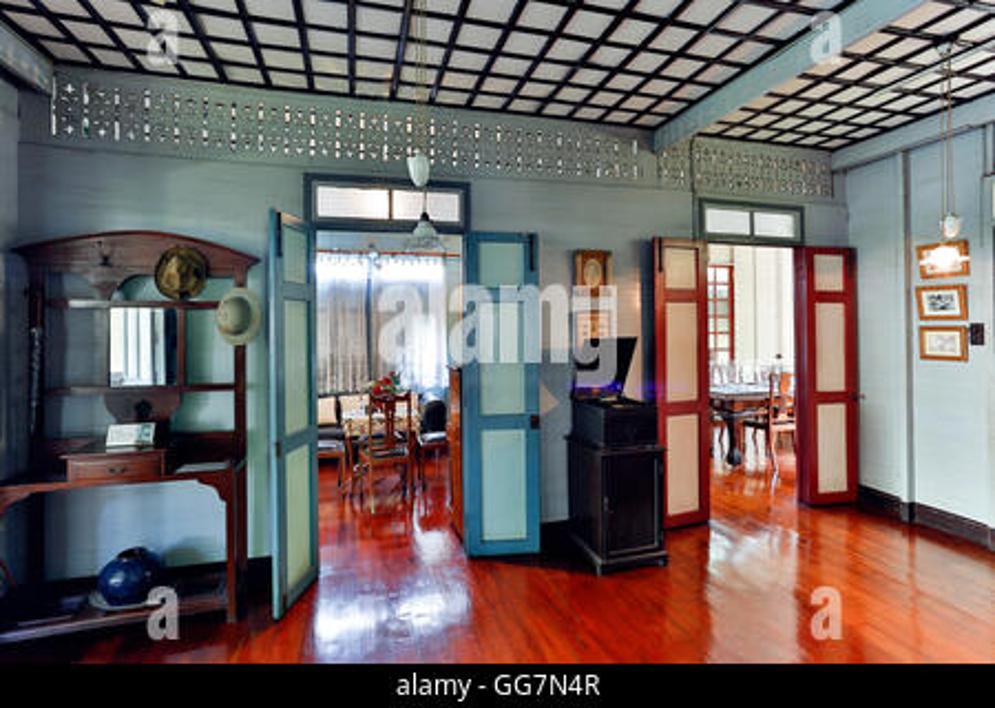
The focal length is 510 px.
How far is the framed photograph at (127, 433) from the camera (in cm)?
310.7
